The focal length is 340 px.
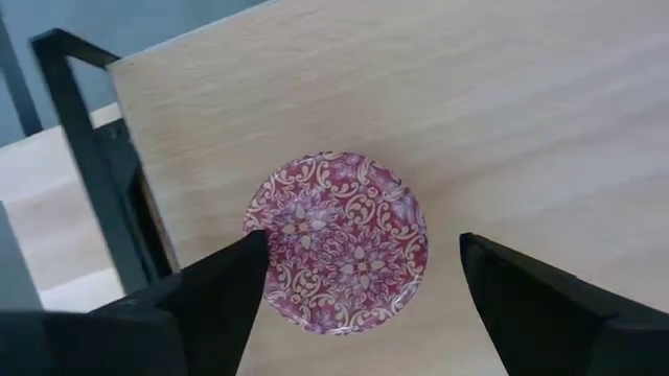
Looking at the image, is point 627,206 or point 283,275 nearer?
point 283,275

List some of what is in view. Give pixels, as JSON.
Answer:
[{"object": "round red-patterned disc", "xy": [337, 242]}]

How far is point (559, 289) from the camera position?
66mm

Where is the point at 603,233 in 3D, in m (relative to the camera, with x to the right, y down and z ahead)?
(0.214, 0.034, 0.268)

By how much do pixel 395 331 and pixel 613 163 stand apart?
0.221m

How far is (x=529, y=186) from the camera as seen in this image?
0.886 ft

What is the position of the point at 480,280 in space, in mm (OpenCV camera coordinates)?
(40, 25, 94)

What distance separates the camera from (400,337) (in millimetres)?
293

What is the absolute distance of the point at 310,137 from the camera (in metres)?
0.281

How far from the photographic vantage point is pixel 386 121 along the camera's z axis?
0.901 feet

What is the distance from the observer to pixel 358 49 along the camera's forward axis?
0.271 m

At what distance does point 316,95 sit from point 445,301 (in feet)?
0.669

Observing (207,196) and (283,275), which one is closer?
(283,275)

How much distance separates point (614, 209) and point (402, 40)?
8.46 inches

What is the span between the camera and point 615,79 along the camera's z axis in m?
0.256

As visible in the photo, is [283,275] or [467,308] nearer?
[283,275]

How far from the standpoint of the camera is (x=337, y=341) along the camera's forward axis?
0.977 ft

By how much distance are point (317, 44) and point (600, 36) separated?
21.7 cm
